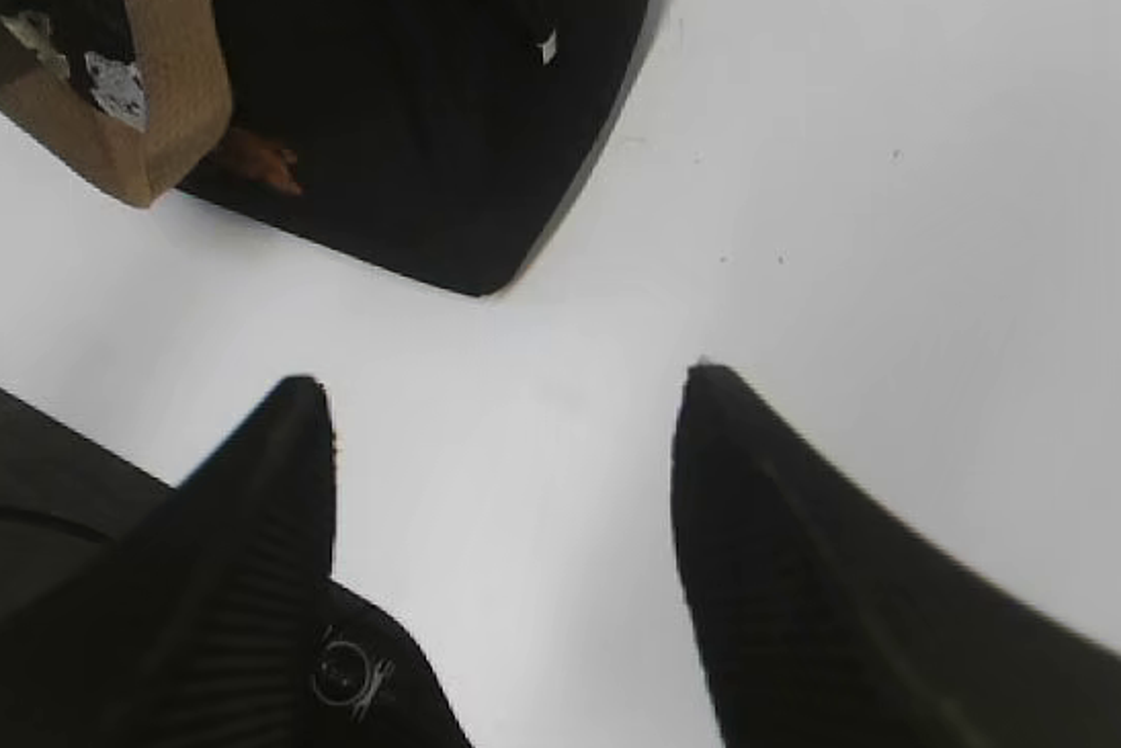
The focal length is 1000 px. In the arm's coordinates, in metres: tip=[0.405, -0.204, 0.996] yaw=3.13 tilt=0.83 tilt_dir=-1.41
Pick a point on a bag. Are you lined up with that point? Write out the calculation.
Bag: pixel (339, 13)
Spot straight below the gripper: (615, 577)
Gap right in the image ≈ -0.049 m
Gap up in the image ≈ 0.116 m
Image right, in the arm's axes = (cos(yaw), sin(yaw)) = (cos(3.13), sin(3.13)) = (-1.000, 0.012)
Image up, in the arm's axes = (-sin(yaw), cos(yaw)) = (-0.012, -1.000)
Move = gap right × image right + gap up × image up = -0.049 × (-1.000, 0.012) + 0.116 × (-0.012, -1.000) = (0.048, -0.117) m
Goal = tip + move = (0.405, -0.204) + (0.048, -0.117) = (0.453, -0.321) m
Length of the move = √(0.048² + (-0.117)²) = 0.126 m
Lined up (within 0.02 m)? 0.126 ≥ 0.02, so no
